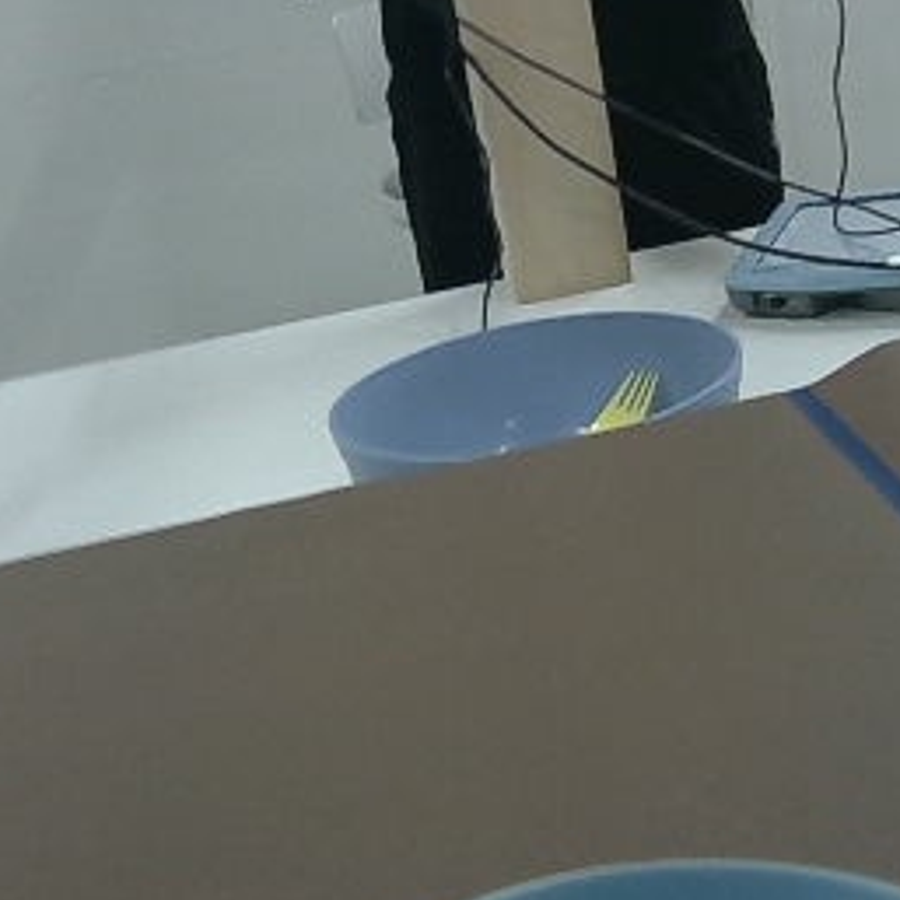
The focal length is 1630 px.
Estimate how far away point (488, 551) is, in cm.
57.3
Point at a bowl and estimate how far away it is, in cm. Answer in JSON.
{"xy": [520, 383], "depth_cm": 84.0}
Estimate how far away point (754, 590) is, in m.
0.51
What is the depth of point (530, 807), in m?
0.42
